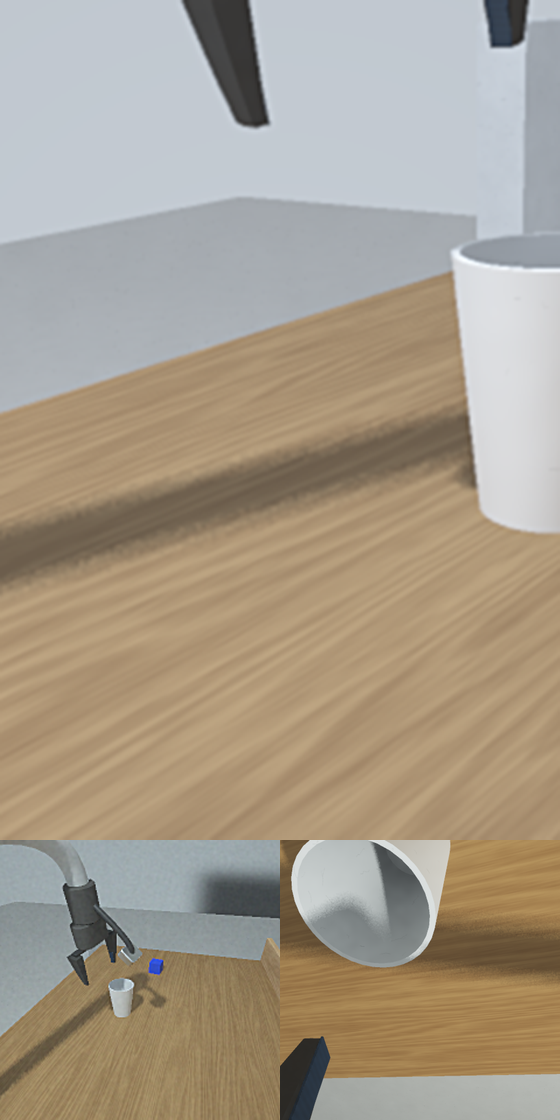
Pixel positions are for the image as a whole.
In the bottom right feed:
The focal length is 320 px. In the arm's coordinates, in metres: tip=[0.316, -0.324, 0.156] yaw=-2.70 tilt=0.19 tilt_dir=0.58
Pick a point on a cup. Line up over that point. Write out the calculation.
Cup: at (371, 896)
Where the gripper would land: (497, 870)
Error right in the image ≈ -0.084 m
Error up in the image ≈ -0.007 m
Image right, in the arm's axes = (cos(yaw), sin(yaw)) = (cos(-2.70), sin(-2.70)) = (-0.904, -0.427)
Image up, in the arm's axes = (-sin(yaw), cos(yaw)) = (0.427, -0.904)
Move = error right * image right + error up * image up = -0.084 * (-0.904, -0.427) + (-0.007) * (0.427, -0.904) = (0.073, 0.042) m
New position = tip + move = (0.316, -0.324) + (0.073, 0.042) = (0.389, -0.282) m
Distance to move = sqrt(0.073^2 + 0.042^2) = 0.084 m
Already lined up (within 0.02 m)? 0.084 >= 0.02, so no
